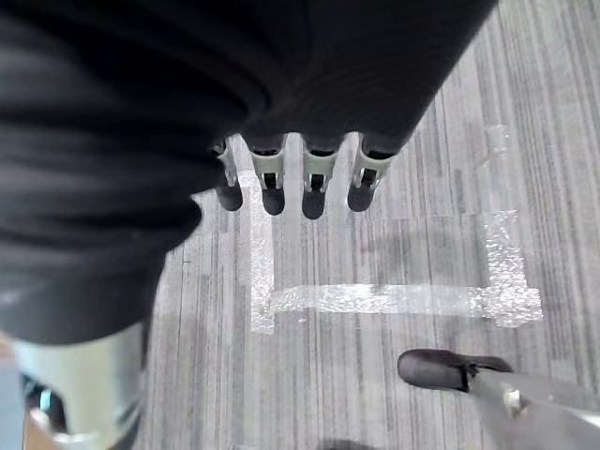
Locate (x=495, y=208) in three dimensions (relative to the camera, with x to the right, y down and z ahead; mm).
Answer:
(364, -54, 517)

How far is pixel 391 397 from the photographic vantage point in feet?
1.770

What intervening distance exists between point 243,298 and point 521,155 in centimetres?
58.5

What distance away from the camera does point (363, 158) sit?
15.1 cm

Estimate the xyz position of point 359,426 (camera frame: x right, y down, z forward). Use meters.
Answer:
(0.137, 0.347, 0.553)

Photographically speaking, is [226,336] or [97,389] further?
[226,336]

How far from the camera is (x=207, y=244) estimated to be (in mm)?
676

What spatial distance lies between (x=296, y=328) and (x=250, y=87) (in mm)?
579

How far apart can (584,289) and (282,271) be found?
1.655 ft

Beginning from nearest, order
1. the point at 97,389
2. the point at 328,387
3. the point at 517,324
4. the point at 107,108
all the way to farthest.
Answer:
the point at 107,108 → the point at 97,389 → the point at 517,324 → the point at 328,387

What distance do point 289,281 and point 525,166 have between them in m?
0.469

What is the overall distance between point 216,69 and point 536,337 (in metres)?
0.629

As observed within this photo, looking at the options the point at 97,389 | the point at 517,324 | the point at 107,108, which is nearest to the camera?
the point at 107,108

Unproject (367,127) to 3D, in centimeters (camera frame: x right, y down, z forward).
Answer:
(2.5, -3.5, 9.2)

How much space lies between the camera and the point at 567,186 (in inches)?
19.21

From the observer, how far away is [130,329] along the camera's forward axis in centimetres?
9.6

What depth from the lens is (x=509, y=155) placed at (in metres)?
0.520

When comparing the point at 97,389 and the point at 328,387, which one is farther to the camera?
the point at 328,387

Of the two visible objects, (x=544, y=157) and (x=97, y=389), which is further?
(x=544, y=157)

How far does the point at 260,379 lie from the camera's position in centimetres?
61.7

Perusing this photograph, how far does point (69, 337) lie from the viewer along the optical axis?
0.081m

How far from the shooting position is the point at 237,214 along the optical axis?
657 mm

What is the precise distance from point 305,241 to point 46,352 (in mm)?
535
